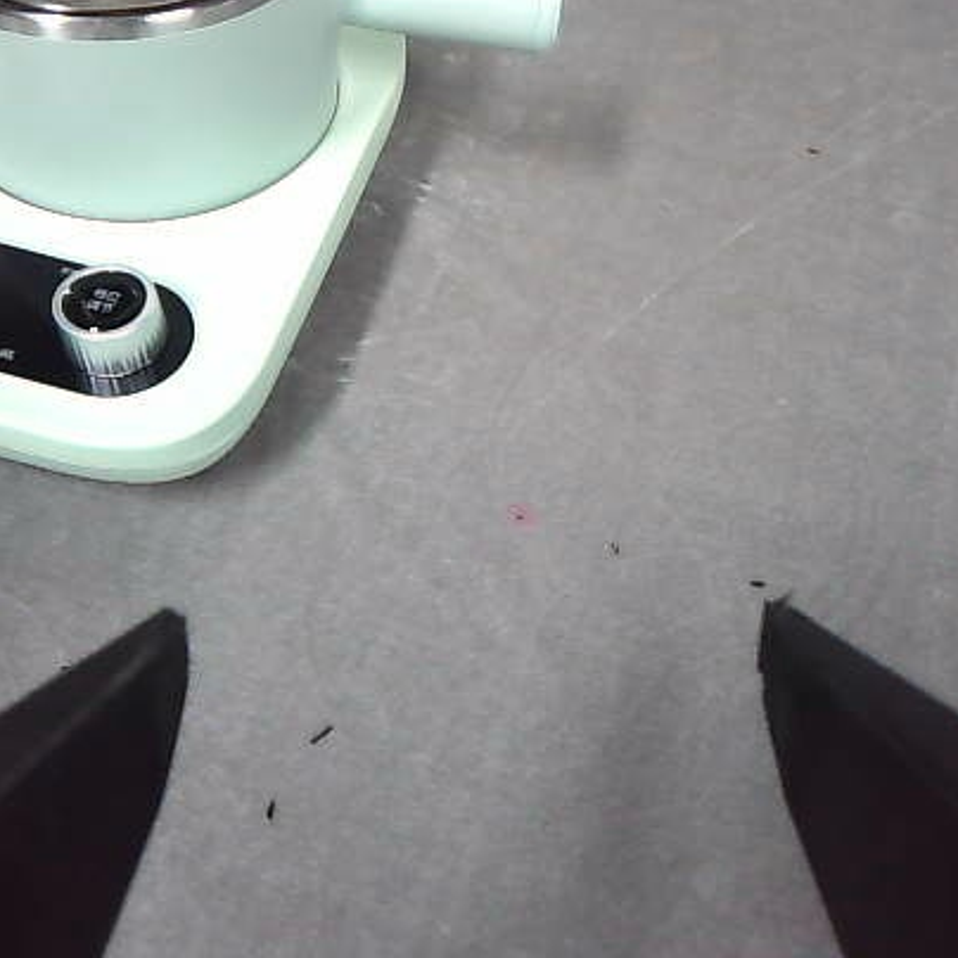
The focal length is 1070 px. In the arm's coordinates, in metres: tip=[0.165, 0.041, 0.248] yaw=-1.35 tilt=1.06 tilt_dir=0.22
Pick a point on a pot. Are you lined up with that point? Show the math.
Pot: pixel (152, 103)
Spot straight below the gripper: below the image
Gap right in the image ≈ -0.104 m
Gap up in the image ≈ 0.239 m
Image right, in the arm's axes = (cos(yaw), sin(yaw)) = (cos(-1.35), sin(-1.35)) = (0.219, -0.976)
Image up, in the arm's axes = (-sin(yaw), cos(yaw)) = (0.976, 0.219)
Move = gap right × image right + gap up × image up = -0.104 × (0.219, -0.976) + 0.239 × (0.976, 0.219) = (0.210, 0.154) m
Target = tip + move = (0.165, 0.041) + (0.210, 0.154) = (0.375, 0.195) m
Length of the move = √(0.210² + 0.154²) = 0.260 m
Lined up (within 0.02 m)? 0.260 ≥ 0.02, so no
